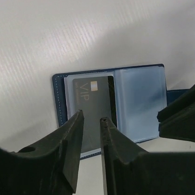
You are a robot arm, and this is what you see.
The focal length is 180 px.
1. How much distance lies between the glossy dark VIP card at <93, 98> and the point at <90, 16>, point to point in cm?
9.7 centimeters
2. How far away does the glossy dark VIP card at <93, 98> sit from the point where this was shot in cm?
21.3 centimeters
3. Tell me the distance from the camera to the point at <116, 9>. Measure in cm.
23.1 centimeters
4. Identify the one closer to the camera: the point at <58, 112> or the point at <188, 5>.
The point at <58, 112>
5. Report the point-to-point distance between the point at <91, 122> and the point at <53, 125>. Measure in cm.
4.3 centimeters
6. So how far away from us is the point at <53, 125> in this picture in cm?
20.6 centimeters
7. The point at <114, 2> and the point at <58, 112>: distance in cm?
15.3 centimeters
